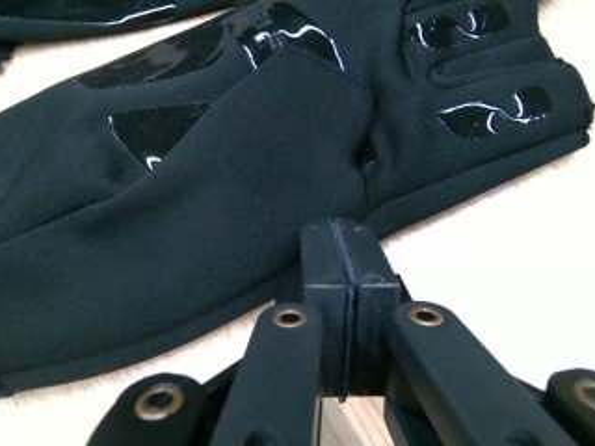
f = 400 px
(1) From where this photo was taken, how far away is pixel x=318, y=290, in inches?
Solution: It's roughly 3 in from the lens.
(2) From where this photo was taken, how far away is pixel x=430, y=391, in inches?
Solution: It's roughly 2 in from the lens.
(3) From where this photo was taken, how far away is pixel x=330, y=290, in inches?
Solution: It's roughly 3 in from the lens.
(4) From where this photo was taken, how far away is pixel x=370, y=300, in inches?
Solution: It's roughly 3 in from the lens.
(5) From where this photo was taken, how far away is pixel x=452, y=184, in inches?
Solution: It's roughly 7 in from the lens.
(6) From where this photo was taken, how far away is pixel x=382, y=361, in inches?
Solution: It's roughly 3 in from the lens.
